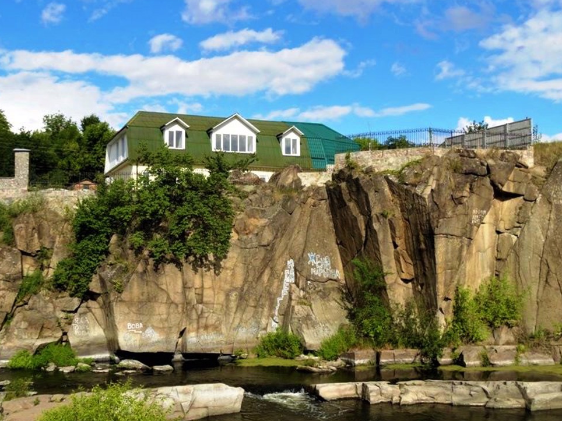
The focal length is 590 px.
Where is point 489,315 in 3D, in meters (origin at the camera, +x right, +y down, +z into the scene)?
(12.15, 6.17, 35.35)

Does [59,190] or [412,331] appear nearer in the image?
[412,331]

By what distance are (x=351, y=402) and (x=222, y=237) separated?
1393 cm

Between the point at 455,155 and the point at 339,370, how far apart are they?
577 inches

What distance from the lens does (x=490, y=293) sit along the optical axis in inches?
1420

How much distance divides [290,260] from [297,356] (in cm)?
620

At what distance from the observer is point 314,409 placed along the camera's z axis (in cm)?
2590

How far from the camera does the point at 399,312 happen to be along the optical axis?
35816 millimetres

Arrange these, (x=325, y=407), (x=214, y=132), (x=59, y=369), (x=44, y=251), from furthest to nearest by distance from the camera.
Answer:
(x=214, y=132) → (x=44, y=251) → (x=59, y=369) → (x=325, y=407)

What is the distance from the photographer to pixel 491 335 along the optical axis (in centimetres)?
3532

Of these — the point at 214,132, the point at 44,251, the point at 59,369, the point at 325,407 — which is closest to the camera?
the point at 325,407

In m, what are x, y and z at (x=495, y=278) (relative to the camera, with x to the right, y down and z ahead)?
(12.91, 4.12, 36.57)

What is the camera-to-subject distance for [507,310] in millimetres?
35381

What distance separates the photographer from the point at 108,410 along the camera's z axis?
15546 mm

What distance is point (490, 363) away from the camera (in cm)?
3307

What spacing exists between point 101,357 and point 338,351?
46.7 ft

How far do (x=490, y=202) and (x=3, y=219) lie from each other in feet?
104

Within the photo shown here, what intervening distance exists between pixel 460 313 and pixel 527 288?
14.4 ft

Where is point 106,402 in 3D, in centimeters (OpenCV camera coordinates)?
(-470, 520, 1575)

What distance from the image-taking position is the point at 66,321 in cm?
3619

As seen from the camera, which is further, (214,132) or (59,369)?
(214,132)

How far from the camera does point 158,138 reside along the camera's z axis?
48.3 metres

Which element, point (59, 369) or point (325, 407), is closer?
point (325, 407)
